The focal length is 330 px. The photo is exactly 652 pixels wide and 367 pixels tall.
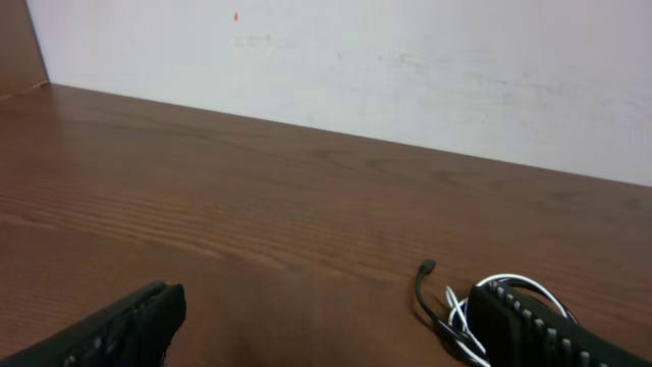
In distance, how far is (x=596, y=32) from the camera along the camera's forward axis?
19.76 inches

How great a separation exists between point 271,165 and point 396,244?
0.695ft

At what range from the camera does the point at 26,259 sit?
0.927 feet

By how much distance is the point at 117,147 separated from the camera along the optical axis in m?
0.46

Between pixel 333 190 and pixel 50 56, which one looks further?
pixel 50 56

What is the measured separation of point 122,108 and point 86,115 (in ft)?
0.19

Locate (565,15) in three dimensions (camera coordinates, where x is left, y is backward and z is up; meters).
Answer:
(-0.358, -0.494, 0.254)

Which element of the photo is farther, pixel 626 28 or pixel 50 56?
pixel 50 56

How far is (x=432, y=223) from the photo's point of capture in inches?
16.45

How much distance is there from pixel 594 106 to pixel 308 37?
497 mm

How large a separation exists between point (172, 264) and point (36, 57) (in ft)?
1.79

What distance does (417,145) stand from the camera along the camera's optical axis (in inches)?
24.26

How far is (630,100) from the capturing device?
0.55m

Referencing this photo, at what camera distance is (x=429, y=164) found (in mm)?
559

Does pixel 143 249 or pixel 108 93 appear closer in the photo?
pixel 143 249

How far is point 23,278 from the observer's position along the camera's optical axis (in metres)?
0.27

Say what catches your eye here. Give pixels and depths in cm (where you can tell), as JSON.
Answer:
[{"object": "cables", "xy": [454, 312]}, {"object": "white wall", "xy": [409, 61], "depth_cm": 54.3}]

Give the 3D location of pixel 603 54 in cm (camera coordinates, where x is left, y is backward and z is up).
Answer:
(-43.4, -51.7, 20.4)
